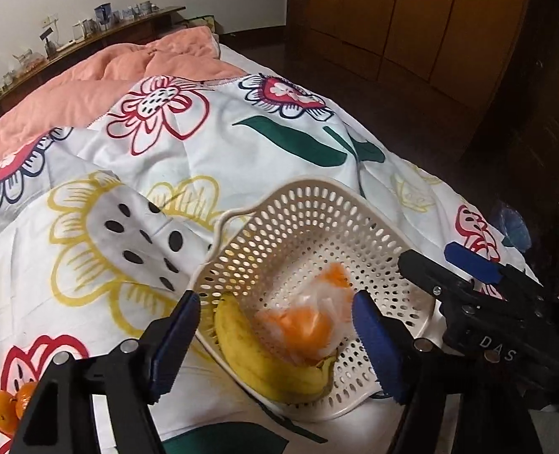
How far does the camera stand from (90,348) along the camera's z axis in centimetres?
11.3

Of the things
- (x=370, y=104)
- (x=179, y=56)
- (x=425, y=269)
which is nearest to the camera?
(x=425, y=269)

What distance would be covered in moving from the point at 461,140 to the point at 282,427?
1.69 m

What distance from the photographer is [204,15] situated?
1944 mm

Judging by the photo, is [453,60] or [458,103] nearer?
[453,60]

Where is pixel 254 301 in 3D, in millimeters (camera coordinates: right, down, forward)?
(-23, 69, 230)

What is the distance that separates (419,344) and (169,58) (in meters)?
0.88

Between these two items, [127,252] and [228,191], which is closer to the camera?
[127,252]

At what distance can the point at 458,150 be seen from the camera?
4.174ft

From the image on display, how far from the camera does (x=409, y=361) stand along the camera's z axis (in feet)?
0.21

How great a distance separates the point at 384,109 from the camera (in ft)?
5.32

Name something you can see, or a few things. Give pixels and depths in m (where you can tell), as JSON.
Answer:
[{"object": "pink blanket", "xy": [81, 79]}, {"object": "wooden shelf", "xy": [97, 40]}, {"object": "wooden wardrobe", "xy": [423, 16]}, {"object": "cream perforated basket", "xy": [310, 184], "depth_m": 0.205}, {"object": "yellow banana", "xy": [251, 358], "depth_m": 0.167}]

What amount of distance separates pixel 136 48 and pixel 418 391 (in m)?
1.25

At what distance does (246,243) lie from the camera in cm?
21.5

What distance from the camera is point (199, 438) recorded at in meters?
0.10

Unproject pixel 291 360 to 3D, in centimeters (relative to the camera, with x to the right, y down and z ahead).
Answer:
(1.0, 10.9, 18.9)

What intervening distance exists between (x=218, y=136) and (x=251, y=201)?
4.26 inches

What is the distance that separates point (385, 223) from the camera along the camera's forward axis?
0.606ft
